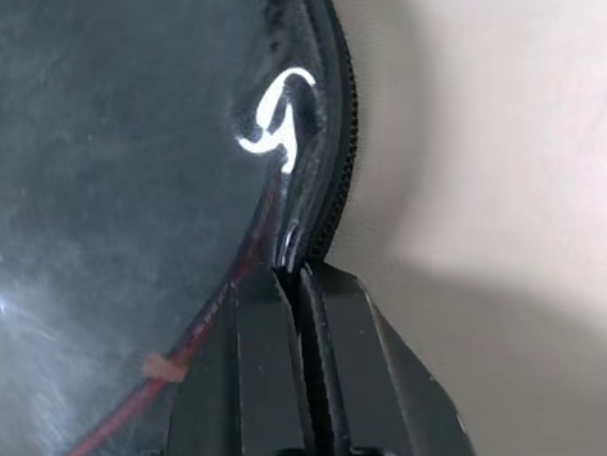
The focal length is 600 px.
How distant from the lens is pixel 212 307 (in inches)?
3.94

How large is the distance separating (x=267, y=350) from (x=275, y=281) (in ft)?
0.046

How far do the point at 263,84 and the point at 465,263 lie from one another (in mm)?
46

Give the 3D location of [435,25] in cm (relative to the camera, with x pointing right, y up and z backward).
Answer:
(2.5, 3.9, -12.0)

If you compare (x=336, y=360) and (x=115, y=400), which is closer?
(x=336, y=360)

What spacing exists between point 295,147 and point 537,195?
0.041 meters

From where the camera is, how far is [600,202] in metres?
0.104

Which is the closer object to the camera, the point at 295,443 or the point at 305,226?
the point at 295,443

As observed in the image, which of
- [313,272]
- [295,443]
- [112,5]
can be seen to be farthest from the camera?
[112,5]

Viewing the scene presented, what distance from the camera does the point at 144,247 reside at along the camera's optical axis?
0.106 metres

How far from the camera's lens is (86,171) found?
0.369ft

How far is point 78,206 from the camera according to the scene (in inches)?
4.37

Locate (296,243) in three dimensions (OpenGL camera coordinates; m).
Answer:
(-0.001, -0.002, -0.093)

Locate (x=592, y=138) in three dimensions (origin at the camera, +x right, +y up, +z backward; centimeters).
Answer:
(4.8, 1.5, -10.7)

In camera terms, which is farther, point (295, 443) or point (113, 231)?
point (113, 231)

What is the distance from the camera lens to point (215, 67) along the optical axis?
111mm

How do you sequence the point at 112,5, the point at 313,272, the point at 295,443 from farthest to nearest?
the point at 112,5 → the point at 313,272 → the point at 295,443

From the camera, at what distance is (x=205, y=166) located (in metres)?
0.107

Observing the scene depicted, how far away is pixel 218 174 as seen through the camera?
106mm

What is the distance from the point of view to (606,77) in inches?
4.32

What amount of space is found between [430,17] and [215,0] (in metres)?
0.042

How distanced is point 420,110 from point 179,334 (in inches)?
2.38
